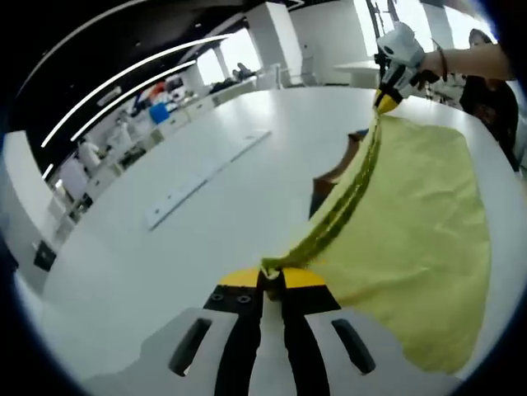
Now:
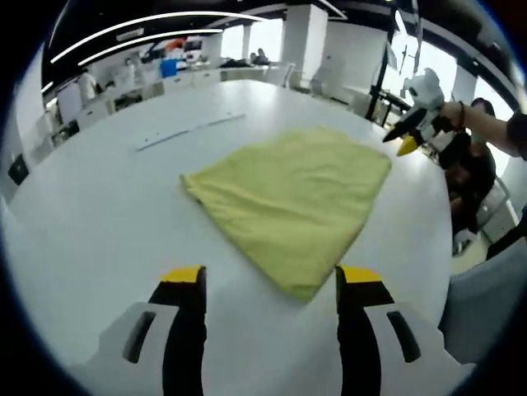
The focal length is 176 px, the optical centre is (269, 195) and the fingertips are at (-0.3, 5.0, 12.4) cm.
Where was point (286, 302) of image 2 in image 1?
out of view
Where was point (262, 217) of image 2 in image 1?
[410, 297]
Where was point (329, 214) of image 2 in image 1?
[463, 249]
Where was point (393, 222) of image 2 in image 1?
[503, 218]
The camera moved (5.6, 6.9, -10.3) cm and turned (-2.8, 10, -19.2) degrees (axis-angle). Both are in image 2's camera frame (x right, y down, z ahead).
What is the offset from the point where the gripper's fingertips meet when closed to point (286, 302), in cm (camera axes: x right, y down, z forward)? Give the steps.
In image 1: out of view, so can't triangulate
Estimated depth ≈ 13.0 cm
Right of the camera ≈ 1.5 cm
Down from the camera ≈ 9.2 cm
Offset = (right, down, depth) - fingertips = (1.5, 9.2, 13.0) - (-0.3, 5.0, 12.4) = (1.8, 4.2, 0.6) cm
Is that point where the fingertips would close? no
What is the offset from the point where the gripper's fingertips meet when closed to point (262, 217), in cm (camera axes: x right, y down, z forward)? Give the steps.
In image 1: (410, 297)
Lens distortion: too large to triangulate
Estimated depth ≈ 19.0 cm
Right of the camera = (x - centre x) * depth / focal length = (262 - 269) * 19.0 / 176 = -0.8 cm
Down from the camera = (y - centre y) * depth / focal length = (217 - 195) * 19.0 / 176 = 2.4 cm
Offset = (right, down, depth) - fingertips = (-0.8, 2.4, 19.0) - (-0.3, 5.0, 12.4) = (-0.5, -2.6, 6.6) cm
Is that point where the fingertips would close? no
